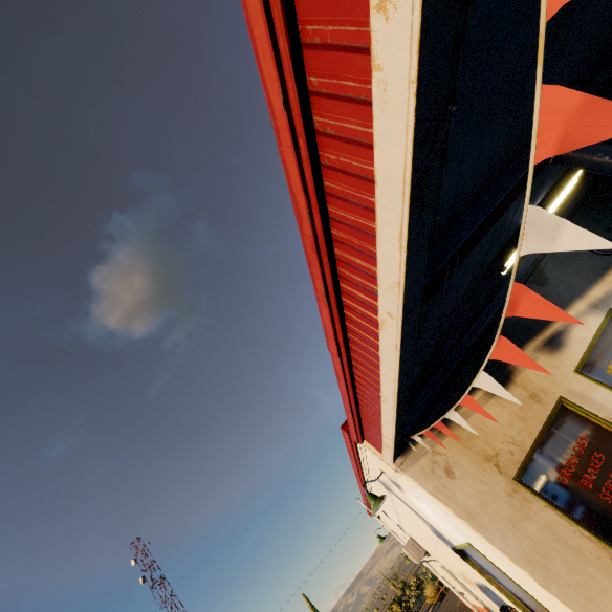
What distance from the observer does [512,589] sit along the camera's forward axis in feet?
18.1

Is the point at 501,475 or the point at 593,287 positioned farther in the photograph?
the point at 593,287

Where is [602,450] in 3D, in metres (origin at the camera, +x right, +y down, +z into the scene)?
(4.58, 2.22, 4.99)

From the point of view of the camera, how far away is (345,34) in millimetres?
1323

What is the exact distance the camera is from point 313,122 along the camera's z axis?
174 cm

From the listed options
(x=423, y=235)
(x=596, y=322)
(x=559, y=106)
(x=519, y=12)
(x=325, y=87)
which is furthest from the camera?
(x=596, y=322)

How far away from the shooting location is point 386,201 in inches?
67.2

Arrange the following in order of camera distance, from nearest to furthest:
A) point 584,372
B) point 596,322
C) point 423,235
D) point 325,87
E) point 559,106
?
1. point 559,106
2. point 325,87
3. point 423,235
4. point 584,372
5. point 596,322

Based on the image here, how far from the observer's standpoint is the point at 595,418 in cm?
524

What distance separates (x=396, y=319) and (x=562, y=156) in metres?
3.16

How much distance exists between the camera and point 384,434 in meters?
4.54

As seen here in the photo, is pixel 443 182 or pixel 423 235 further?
pixel 443 182

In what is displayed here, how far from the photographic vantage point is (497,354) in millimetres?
2371

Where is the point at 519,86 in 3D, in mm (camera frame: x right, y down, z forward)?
(1708, -1743, 2687)

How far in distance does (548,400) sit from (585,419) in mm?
553

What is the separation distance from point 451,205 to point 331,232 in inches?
48.4

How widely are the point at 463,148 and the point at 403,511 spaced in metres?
8.09

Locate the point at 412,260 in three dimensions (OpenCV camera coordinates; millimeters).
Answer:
(633, -265, 1963)

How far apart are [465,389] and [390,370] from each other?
3720 mm

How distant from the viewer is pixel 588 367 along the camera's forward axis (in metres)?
5.81

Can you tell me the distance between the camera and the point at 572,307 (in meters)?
6.53

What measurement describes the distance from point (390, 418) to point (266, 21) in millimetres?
3722

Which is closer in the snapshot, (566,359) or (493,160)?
(493,160)
